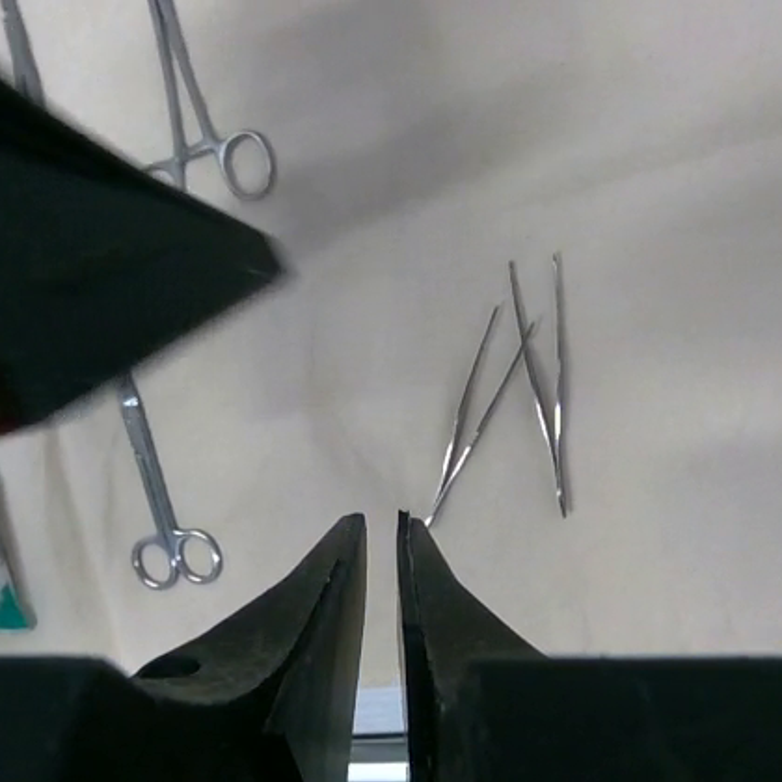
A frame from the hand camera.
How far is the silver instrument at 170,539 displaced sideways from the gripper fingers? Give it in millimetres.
My estimate is 115 millimetres to the left.
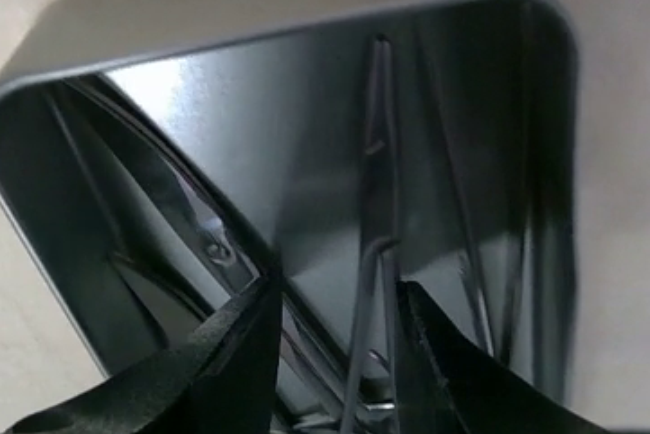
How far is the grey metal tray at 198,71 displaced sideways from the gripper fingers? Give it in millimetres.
My estimate is 23 millimetres to the left.
